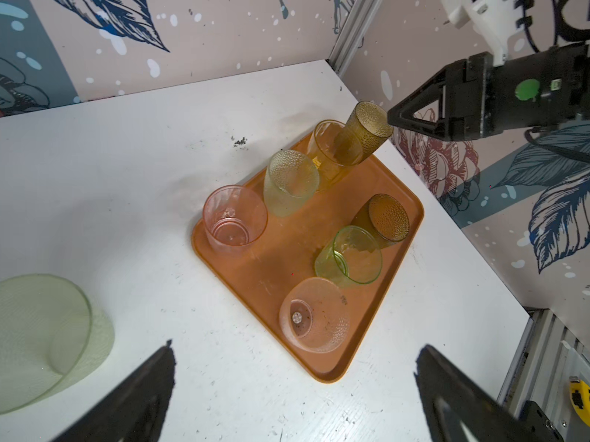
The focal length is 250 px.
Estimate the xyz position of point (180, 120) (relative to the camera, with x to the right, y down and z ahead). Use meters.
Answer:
(-0.188, -0.155, 0.407)

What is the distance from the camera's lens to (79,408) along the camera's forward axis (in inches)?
9.56

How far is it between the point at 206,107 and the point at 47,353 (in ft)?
1.222

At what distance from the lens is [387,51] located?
563 mm

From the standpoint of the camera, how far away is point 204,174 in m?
0.382

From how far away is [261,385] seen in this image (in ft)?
0.986

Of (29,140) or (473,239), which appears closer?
(29,140)

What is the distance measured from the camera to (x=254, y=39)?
48.1 centimetres

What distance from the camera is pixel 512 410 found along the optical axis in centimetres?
40.6

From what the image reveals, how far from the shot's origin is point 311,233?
15.81 inches

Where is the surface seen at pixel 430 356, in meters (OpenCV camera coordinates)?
(0.047, 0.044, 0.088)

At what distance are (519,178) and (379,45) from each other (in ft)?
1.310

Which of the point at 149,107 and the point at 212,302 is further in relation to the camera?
the point at 149,107

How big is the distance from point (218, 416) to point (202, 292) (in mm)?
127

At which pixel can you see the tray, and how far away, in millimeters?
(279, 249), 372 millimeters

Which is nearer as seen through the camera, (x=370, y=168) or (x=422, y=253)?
(x=422, y=253)

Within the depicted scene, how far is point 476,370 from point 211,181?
1.688 feet

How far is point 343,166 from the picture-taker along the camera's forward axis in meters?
0.360
